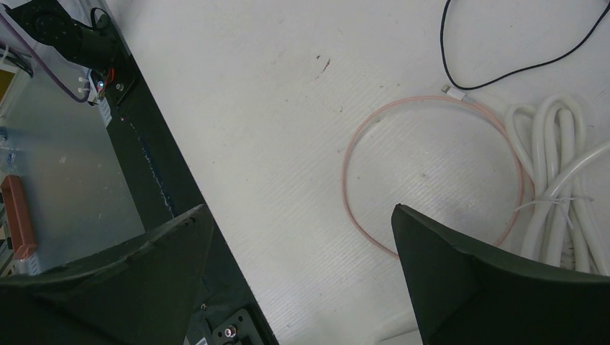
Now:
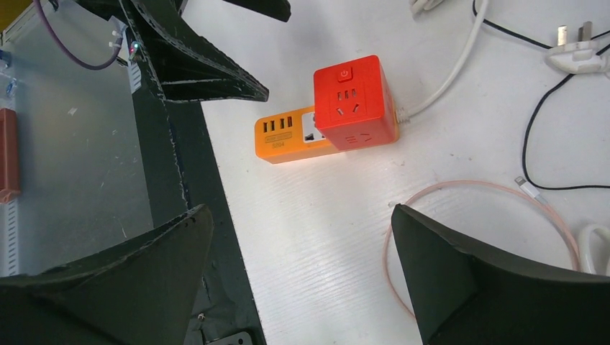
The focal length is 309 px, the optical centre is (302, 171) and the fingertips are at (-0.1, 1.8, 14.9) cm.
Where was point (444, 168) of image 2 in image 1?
[376, 100]
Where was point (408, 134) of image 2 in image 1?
[338, 81]
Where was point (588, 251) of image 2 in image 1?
[513, 130]
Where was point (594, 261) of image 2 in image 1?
[520, 138]
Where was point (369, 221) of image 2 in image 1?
[325, 172]
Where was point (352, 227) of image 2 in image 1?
[312, 183]
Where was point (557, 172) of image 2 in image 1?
[478, 69]
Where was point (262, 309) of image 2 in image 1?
[252, 282]
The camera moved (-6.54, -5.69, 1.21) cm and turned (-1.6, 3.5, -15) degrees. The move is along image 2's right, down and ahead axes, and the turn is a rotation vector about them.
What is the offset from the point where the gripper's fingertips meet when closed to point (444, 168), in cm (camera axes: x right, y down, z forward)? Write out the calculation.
In image 1: (376, 100)
Lens distortion: small
Corrected for the turn = (376, 100) rotated by (1.6, -3.5, 15) degrees = (374, 111)
Disparity in x = 374 − 444 = -70 px
Pixels from centre = 374 − 302 = 72 px
Depth = (focal length × move right − pixels from centre × move ahead) ÷ disparity = (309 × (-6.54) − 72 × 1.21) ÷ (-70) = (-2020.86 − 87.12) ÷ (-70) = -2107.98 ÷ (-70) = 30.1 cm
Right of the camera ≈ 14.0 cm
Down from the camera ≈ -0.3 cm
From the fingertips = (right, down, depth) − fingertips = (14.0, -0.3, 30.1) − (-0.1, 1.8, 14.9) = (14.1, -2.1, 15.2) cm
Between the fingers? no
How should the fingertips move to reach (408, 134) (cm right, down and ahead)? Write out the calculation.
In image 1: (338, 81)
Lens distortion: small
Corrected for the turn = (338, 81) rotated by (1.6, -3.5, 15) degrees = (343, 82)
Disparity in x = 343 − 408 = -65 px
Pixels from centre = 343 − 302 = 41 px
Depth = (focal length × move right − pixels from centre × move ahead) ÷ disparity = (309 × (-6.54) − 41 × 1.21) ÷ (-65) = (-2020.86 − 49.61) ÷ (-65) = -2070.47 ÷ (-65) = 31.9 cm
Right of the camera = (x − centre x) × depth ÷ focal length = (408 − 302) × 31.9 ÷ 309 = 10.9 cm
Down from the camera = (y − centre y) × depth ÷ focal length = (134 − 171) × 31.9 ÷ 309 = -3.8 cm
From the fingertips = (right, down, depth) − fingertips = (10.9, -3.8, 31.9) − (-0.1, 1.8, 14.9) = (11.0, -5.6, 17.0) cm
Between the fingers? no
